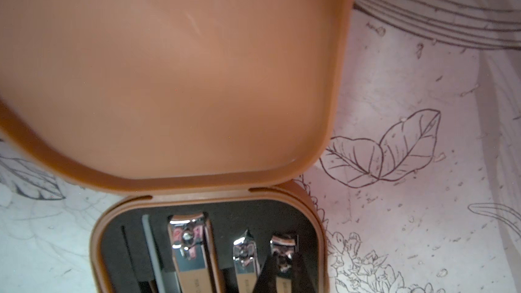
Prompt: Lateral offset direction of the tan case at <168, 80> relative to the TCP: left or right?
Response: From what I can see, left.

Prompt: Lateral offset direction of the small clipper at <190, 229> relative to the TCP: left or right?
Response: From what I can see, left.

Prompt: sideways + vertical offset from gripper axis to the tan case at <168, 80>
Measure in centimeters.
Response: You'd move 4.0 cm to the left and 7.6 cm up.

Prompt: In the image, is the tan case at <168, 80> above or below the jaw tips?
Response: In the image, the tan case at <168, 80> is above the jaw tips.

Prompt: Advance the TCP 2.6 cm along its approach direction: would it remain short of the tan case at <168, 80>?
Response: No

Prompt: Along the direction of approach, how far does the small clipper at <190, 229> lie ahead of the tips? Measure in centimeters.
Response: 0.7 cm more.

